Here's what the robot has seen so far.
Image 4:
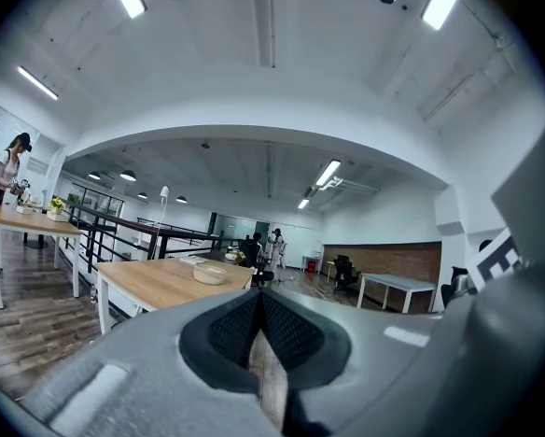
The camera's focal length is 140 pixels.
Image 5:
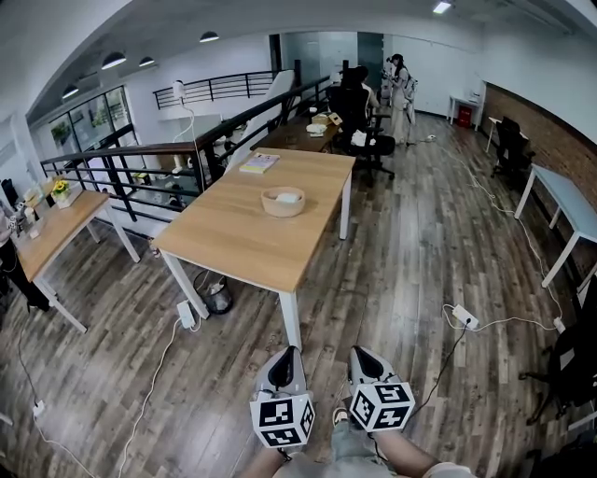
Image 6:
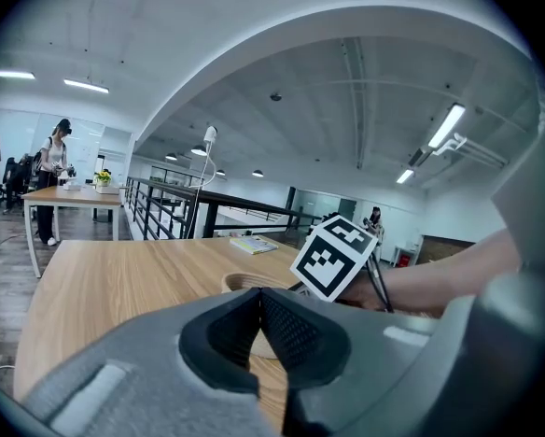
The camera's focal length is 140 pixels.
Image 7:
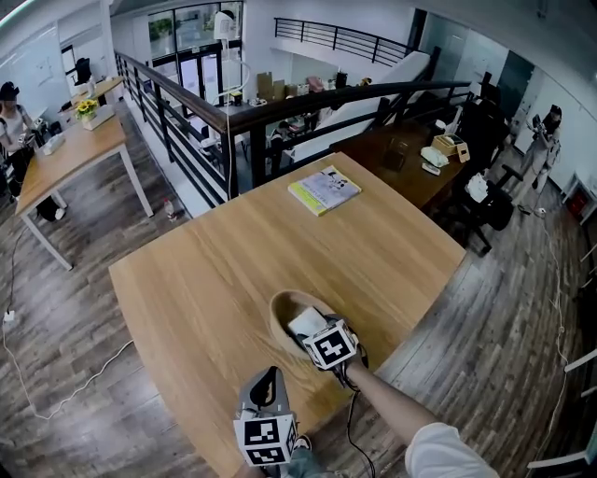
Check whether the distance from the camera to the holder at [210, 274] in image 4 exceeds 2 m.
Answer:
no
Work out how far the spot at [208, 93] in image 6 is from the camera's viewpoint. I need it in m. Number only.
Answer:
2.5
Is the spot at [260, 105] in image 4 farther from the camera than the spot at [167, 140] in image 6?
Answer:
no
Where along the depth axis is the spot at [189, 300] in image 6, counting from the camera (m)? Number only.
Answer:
0.3
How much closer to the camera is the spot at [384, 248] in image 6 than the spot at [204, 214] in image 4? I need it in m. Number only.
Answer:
1.4
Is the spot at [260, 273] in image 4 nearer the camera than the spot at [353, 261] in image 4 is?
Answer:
yes
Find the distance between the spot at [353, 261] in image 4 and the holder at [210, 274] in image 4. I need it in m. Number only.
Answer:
4.6
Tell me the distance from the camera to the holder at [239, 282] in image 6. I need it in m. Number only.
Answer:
0.3
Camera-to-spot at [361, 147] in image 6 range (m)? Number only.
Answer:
3.6
